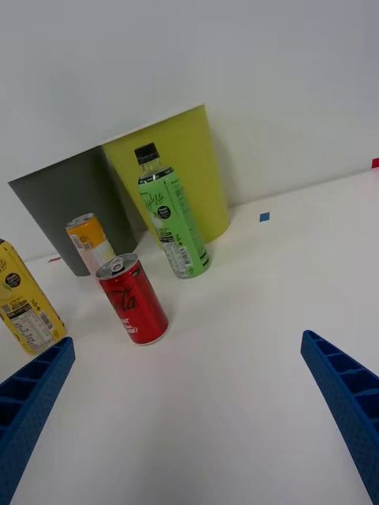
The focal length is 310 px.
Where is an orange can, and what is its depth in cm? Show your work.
Position in the image: (88, 244)
Endpoints: (78, 251), (105, 235)
Span in the image = √((105 − 78)² + (251 − 235)²) = 31 px
True span ≈ 5.1 cm
Depth = focal length × true span ÷ span in the image = 310 × 5.1 ÷ 31 = 51.0 cm
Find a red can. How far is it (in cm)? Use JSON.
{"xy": [133, 299], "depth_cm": 35.0}
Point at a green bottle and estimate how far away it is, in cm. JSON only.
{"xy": [170, 217], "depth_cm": 44.3}
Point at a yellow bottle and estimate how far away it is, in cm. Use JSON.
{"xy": [22, 304], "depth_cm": 41.8}
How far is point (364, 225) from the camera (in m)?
0.450
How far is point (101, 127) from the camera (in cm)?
66.9
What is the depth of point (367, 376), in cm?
11.1
